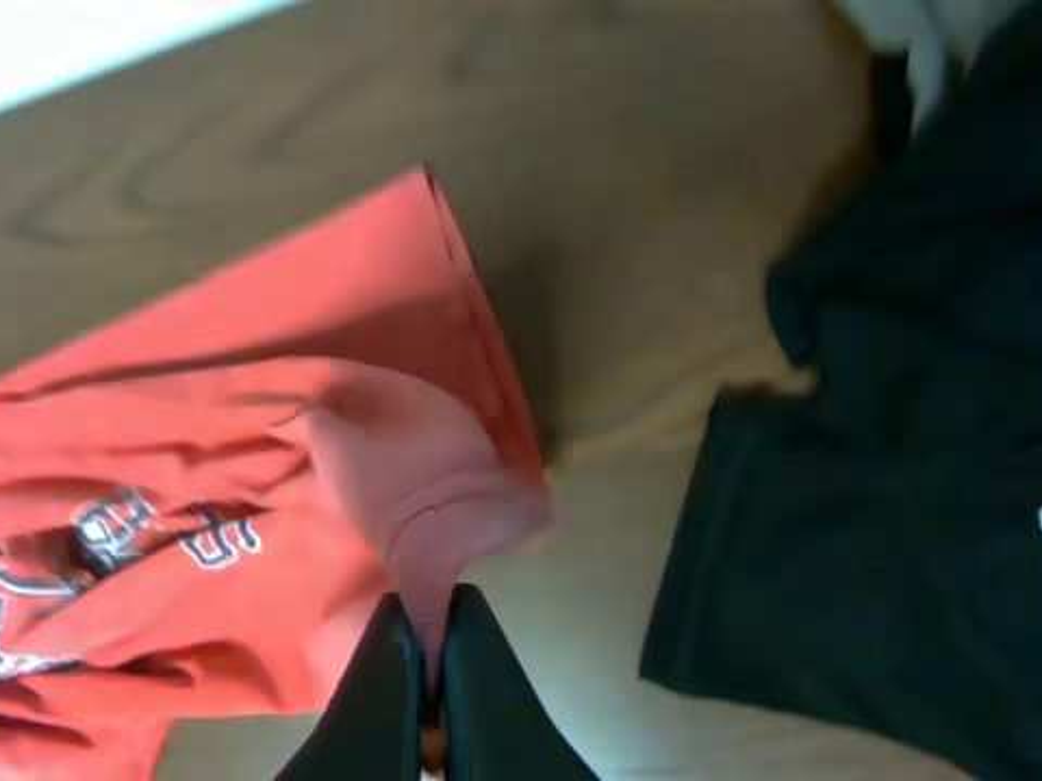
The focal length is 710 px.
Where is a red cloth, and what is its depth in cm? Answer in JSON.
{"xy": [103, 575], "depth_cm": 44.0}
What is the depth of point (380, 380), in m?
0.411
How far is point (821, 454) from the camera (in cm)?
34.5
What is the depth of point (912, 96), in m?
0.348
